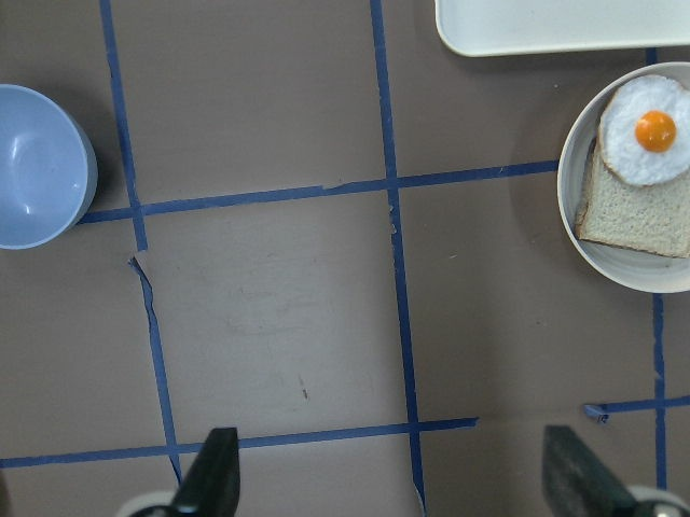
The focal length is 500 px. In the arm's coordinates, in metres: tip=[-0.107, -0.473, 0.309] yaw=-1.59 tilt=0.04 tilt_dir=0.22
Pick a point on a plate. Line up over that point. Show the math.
Plate: pixel (636, 275)
Spot straight below the gripper: (366, 294)
Error right in the image ≈ 0.247 m
Error up in the image ≈ 0.015 m
Image right, in the arm's axes = (cos(yaw), sin(yaw)) = (cos(-1.59), sin(-1.59)) = (-0.019, -1.000)
Image up, in the arm's axes = (-sin(yaw), cos(yaw)) = (1.000, -0.019)
Move = error right × image right + error up × image up = 0.247 × (-0.019, -1.000) + 0.015 × (1.000, -0.019) = (0.010, -0.247) m
Target = tip + move = (-0.107, -0.473) + (0.010, -0.247) = (-0.097, -0.720) m
Distance to move = √(0.010² + (-0.247)²) = 0.247 m
Lined up to begin with (within 0.02 m)? 0.247 ≥ 0.02, so no
